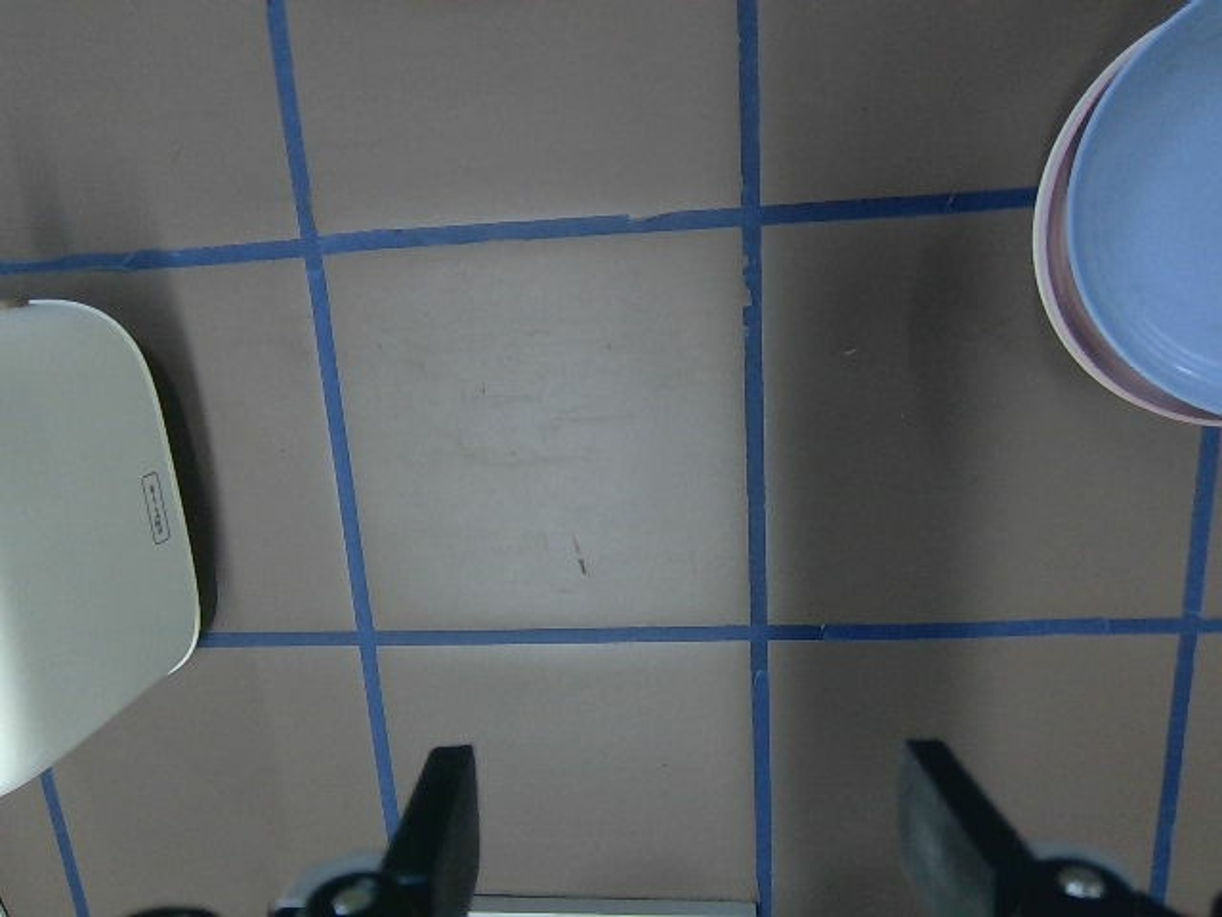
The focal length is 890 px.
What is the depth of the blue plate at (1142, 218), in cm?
41.7
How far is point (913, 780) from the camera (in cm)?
14.3
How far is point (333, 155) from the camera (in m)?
0.473
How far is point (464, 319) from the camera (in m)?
0.489
